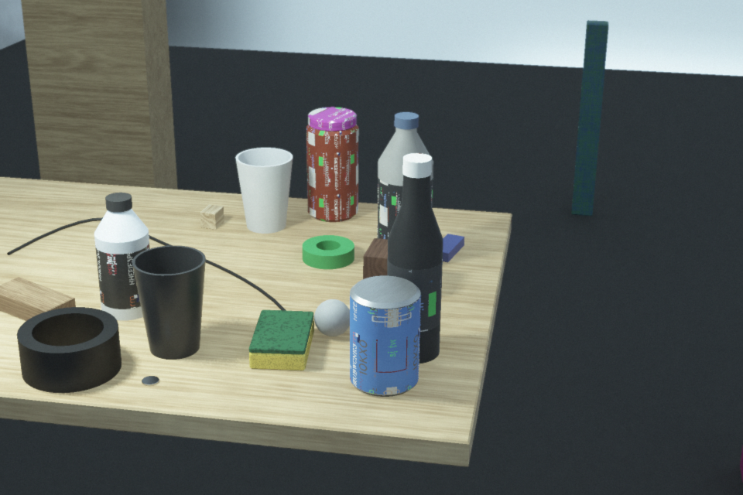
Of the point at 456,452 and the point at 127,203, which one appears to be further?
the point at 127,203

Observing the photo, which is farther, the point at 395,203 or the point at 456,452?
the point at 395,203

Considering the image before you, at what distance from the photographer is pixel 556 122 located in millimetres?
5054

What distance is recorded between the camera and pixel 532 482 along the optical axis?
2698mm

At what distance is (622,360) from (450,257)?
68.22 inches

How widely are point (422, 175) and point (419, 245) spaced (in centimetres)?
7.6

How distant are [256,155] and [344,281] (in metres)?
0.262

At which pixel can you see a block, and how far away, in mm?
(451, 246), 1605 mm

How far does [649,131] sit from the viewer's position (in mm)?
4951

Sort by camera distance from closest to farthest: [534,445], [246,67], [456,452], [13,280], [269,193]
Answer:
[456,452] → [13,280] → [269,193] → [534,445] → [246,67]

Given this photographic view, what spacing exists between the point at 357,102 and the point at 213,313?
153.88 inches

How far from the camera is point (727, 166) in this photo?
457.8 cm

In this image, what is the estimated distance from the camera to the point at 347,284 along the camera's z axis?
1529 mm

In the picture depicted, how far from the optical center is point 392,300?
1241 millimetres

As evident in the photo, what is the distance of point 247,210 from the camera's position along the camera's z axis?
167.0cm

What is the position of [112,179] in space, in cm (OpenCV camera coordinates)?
(-84.8, -22.2, 397.9)

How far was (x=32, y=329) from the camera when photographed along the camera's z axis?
1311 millimetres

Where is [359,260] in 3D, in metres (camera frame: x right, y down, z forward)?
(-0.016, 0.017, 1.596)
